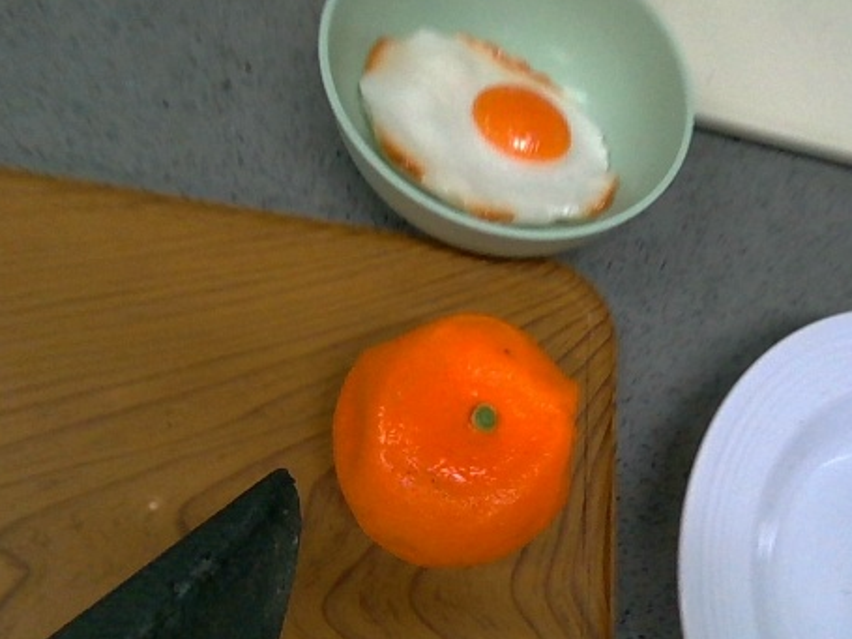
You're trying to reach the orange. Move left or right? left
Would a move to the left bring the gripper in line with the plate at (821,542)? No.
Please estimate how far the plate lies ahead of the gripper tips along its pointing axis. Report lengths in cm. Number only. 13.7
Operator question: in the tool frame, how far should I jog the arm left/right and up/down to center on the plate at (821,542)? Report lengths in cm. right 10.1, down 13.7
